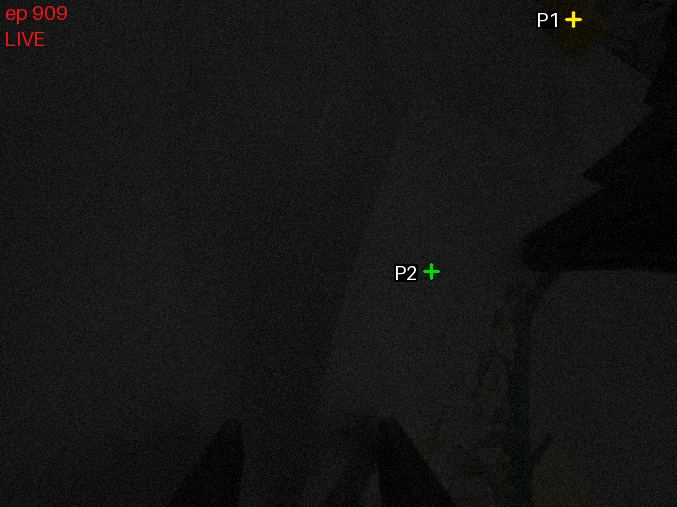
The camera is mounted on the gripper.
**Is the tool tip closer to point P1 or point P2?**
point P2

